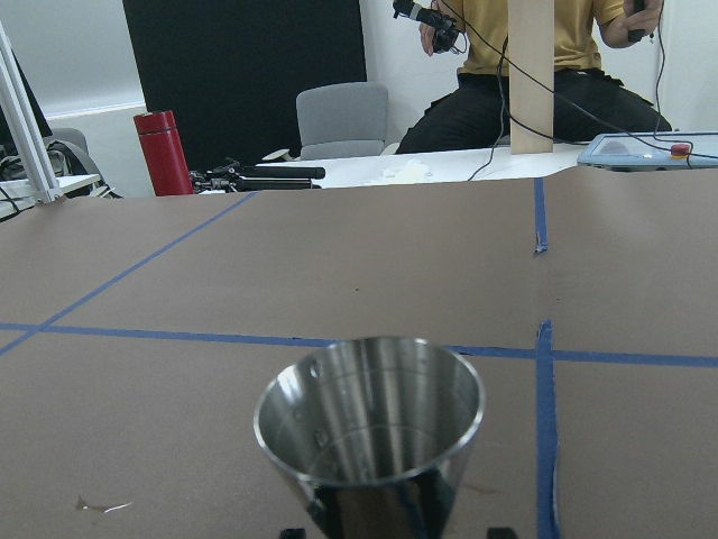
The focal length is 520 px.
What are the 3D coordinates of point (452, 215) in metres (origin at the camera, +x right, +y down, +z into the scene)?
(0.102, -0.063, 0.572)

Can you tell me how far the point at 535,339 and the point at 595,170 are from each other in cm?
39.1

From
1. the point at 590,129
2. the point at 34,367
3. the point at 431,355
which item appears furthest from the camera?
the point at 590,129

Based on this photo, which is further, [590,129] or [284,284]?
[590,129]

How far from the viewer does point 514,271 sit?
0.424 m

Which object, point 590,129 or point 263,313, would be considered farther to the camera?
point 590,129

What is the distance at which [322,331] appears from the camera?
1.227ft

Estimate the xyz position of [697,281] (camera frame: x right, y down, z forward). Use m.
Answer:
(0.241, 0.006, 0.372)

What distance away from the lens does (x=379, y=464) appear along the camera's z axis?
0.133 metres

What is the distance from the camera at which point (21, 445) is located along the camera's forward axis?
298mm

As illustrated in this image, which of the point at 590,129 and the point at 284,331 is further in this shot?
the point at 590,129

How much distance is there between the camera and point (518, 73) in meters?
1.159

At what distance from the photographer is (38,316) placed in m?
0.464

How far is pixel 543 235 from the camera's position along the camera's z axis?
484 millimetres

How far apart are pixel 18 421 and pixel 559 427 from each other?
0.316m

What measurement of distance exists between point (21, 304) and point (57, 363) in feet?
0.505

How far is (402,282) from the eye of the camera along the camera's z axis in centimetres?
43.3

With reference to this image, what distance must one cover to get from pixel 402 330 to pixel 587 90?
1305 millimetres

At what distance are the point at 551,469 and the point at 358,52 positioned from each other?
2.390m

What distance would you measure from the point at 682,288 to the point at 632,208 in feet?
0.576

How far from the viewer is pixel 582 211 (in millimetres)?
529

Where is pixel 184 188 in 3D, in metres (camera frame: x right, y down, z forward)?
(-0.303, -0.146, 0.903)

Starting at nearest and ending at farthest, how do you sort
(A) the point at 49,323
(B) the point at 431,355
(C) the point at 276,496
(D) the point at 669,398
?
1. (B) the point at 431,355
2. (C) the point at 276,496
3. (D) the point at 669,398
4. (A) the point at 49,323
